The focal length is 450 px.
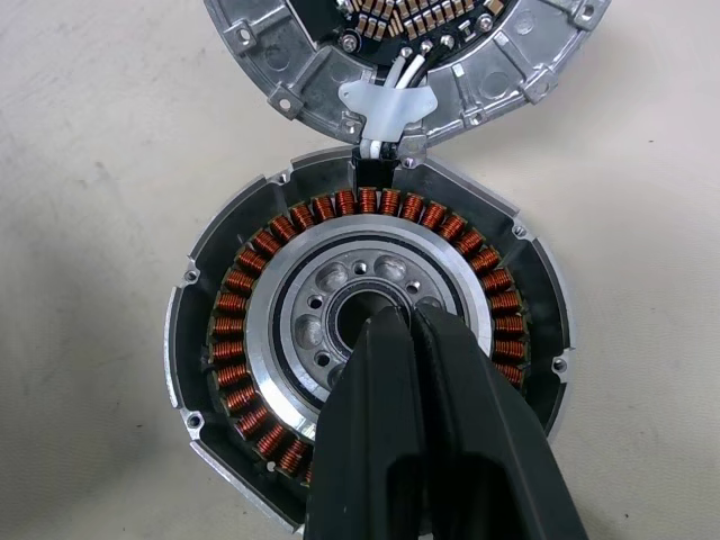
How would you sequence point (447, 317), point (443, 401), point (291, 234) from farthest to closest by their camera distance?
point (291, 234) → point (447, 317) → point (443, 401)

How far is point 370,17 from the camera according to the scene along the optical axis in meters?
0.100

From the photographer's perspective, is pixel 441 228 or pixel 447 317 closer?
pixel 447 317

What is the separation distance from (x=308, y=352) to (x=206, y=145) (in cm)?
8.4

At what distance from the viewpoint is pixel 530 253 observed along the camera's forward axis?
4.21 inches

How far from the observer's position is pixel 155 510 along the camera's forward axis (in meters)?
0.111

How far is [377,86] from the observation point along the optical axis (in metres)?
0.104

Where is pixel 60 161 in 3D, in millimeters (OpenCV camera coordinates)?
(-98, -37, 144)

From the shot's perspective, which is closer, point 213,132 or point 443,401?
point 443,401

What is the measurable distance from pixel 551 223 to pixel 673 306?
0.041m

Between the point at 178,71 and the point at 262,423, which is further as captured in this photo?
the point at 178,71

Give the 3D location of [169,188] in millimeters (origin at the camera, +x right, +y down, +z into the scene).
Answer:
(-60, -27, 141)

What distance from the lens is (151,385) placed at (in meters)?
0.121

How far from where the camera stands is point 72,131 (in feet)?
0.485

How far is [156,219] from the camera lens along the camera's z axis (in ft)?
0.449

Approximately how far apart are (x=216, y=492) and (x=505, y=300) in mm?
87

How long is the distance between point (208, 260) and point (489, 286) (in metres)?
0.069

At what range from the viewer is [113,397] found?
120mm

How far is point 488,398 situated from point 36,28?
20.3cm

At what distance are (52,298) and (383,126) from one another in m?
0.107

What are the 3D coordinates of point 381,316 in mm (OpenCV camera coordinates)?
(5, 9, 89)

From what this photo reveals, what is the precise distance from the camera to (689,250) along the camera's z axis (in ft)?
0.435

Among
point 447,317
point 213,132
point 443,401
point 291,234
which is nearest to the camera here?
point 443,401
